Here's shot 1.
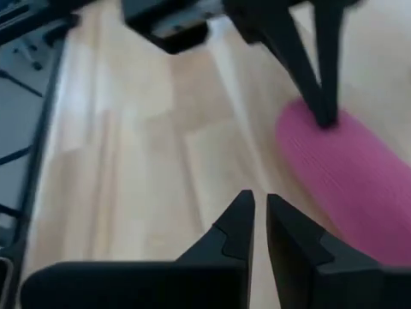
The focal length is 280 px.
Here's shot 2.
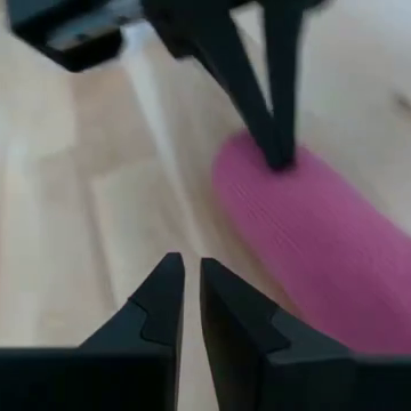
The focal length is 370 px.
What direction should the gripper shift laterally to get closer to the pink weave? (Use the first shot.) right
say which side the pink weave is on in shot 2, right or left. right
